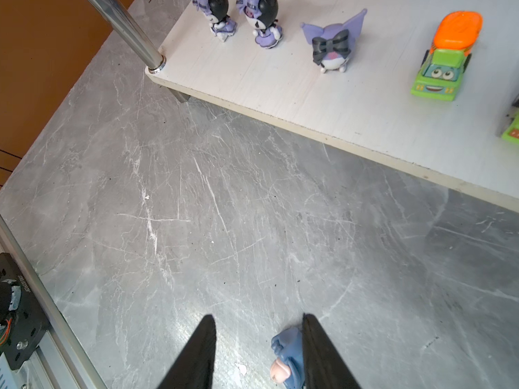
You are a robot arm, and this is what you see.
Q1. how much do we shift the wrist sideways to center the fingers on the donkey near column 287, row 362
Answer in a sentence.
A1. The side-to-side move that centers the gripper on the donkey near column 287, row 362 is 0.9 inches right.

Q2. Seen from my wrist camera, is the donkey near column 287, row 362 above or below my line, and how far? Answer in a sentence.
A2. In the tool frame, the up-or-down offset from the tool line to the donkey near column 287, row 362 is 4.7 inches down.

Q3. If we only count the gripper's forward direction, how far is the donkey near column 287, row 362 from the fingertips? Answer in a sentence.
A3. To be level with the donkey near column 287, row 362, the gripper must still advance 2.2 inches.

